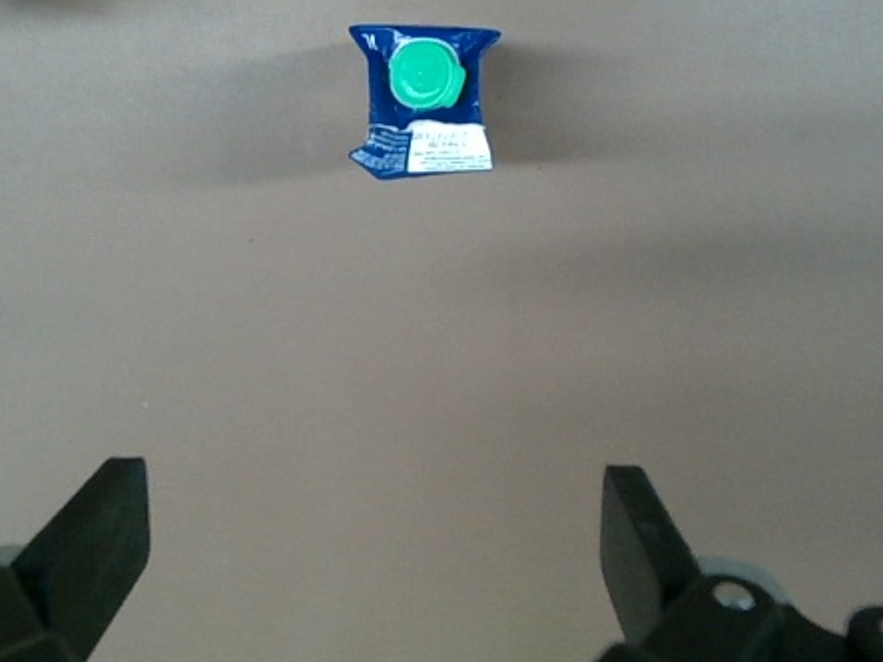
right of the claw: the green cap at (425, 72)?
Answer:
yes
how far do the fingers have to go forward to get to the green cap at (425, 72)
(in inches) A rough figure will do.
Answer:
8
vertical offset, wrist-cam image, gripper line to the green cap at (425, 72)
(in inches) A rough figure will do. Count down as positive.
Answer:
-4
